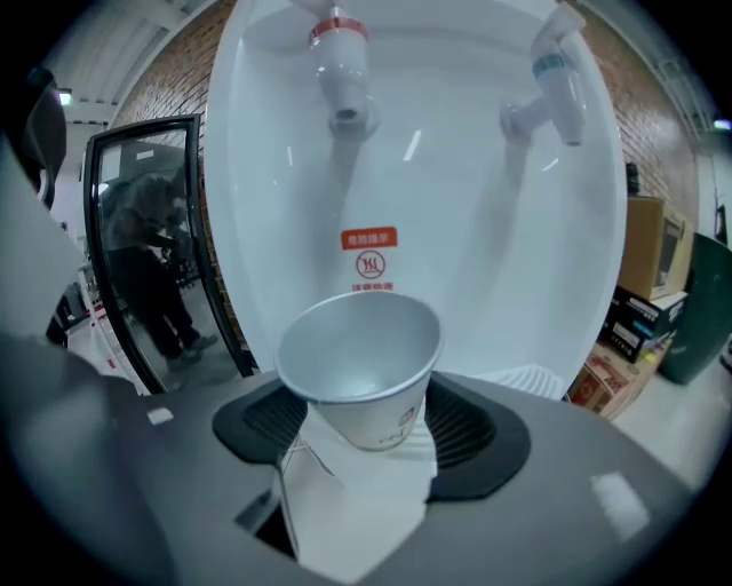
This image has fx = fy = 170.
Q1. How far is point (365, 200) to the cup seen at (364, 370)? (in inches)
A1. Approximately 10.9 inches.

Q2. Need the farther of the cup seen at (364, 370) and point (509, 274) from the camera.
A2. Point (509, 274).

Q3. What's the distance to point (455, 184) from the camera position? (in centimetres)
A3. Approximately 25.9 centimetres.

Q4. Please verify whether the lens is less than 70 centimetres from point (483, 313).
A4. Yes.

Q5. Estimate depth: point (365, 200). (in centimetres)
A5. Approximately 28.7 centimetres.

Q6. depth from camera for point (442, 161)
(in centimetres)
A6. Approximately 25.1 centimetres.

